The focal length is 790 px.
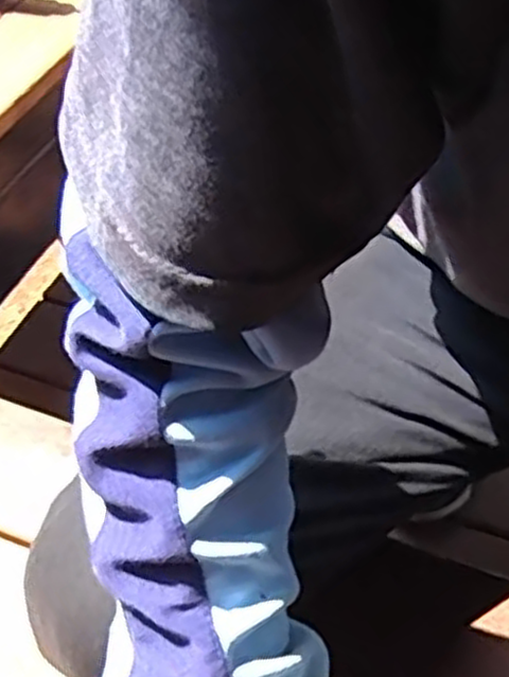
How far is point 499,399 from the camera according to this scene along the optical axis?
441 mm

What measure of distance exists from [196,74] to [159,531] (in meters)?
0.15

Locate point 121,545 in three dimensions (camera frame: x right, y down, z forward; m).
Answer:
(-0.046, 0.071, 0.273)

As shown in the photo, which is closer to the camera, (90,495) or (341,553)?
(90,495)

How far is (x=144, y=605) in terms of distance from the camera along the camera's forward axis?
274 millimetres

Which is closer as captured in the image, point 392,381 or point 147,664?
point 147,664

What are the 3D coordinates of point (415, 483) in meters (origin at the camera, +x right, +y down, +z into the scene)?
(0.083, 0.075, 0.409)

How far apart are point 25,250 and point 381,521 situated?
48.8 centimetres

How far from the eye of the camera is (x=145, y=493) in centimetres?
26.1

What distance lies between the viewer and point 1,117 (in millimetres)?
618

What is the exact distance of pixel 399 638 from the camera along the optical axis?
0.46 meters

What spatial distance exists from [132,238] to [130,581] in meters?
0.13

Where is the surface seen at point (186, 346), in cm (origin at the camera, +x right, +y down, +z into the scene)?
(-2.1, 0.3, 24.0)

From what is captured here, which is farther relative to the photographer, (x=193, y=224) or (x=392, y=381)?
(x=392, y=381)

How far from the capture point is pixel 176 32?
17.7 centimetres

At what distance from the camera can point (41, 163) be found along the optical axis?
734 millimetres

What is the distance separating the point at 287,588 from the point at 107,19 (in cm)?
20.0

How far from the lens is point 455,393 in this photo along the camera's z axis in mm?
416

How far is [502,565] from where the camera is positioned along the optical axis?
60.7 centimetres

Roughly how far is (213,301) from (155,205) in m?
0.03

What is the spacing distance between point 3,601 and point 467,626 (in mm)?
274

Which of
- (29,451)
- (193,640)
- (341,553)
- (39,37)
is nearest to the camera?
(193,640)

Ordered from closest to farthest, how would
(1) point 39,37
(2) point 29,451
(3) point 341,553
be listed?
1. (3) point 341,553
2. (2) point 29,451
3. (1) point 39,37
